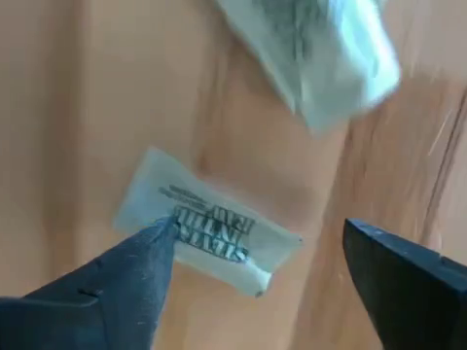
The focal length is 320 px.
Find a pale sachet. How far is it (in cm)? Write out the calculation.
Pixel: (233, 244)
Opposite edges: (130, 185), (279, 266)
Span in the image = √((279 - 130)² + (266 - 185)²) = 170 px
True span ≈ 6.2 cm
Depth = focal length × true span / span in the image = 320 × 6.2 / 170 = 11.7 cm
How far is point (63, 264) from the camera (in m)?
0.12
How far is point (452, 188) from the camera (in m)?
0.11
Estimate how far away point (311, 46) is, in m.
0.10
